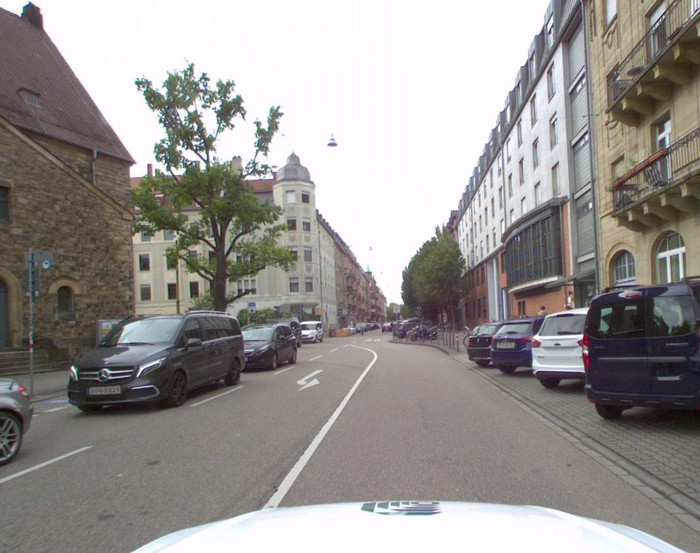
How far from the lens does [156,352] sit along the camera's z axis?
9.13 m

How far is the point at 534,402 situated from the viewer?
26.1 feet

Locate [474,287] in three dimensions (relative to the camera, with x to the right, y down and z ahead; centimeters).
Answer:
(1524, 134, 5639)

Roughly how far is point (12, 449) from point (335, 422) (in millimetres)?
3960

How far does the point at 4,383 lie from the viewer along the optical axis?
242 inches

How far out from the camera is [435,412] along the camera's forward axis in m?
7.53

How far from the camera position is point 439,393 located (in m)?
9.59

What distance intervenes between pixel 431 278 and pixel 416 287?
15.2m

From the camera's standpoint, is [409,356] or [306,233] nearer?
[409,356]

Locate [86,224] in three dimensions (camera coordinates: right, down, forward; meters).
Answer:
(-11.37, -2.11, 22.46)

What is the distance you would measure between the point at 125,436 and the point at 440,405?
488 cm

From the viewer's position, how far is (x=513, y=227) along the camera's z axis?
31.3m

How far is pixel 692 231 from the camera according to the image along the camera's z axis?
516 inches

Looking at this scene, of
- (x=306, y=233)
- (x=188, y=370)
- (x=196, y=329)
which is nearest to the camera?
(x=188, y=370)

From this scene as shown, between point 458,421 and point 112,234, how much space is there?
21.1 meters

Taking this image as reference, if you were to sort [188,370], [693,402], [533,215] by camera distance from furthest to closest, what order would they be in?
[533,215], [188,370], [693,402]

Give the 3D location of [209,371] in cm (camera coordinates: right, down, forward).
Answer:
(-320, 221, 1132)

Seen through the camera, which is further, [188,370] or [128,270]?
[128,270]

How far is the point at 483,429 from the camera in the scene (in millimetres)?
6197

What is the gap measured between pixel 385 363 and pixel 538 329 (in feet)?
29.6

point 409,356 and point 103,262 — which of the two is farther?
point 103,262

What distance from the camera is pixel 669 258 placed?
14703 mm

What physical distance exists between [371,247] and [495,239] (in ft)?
38.9
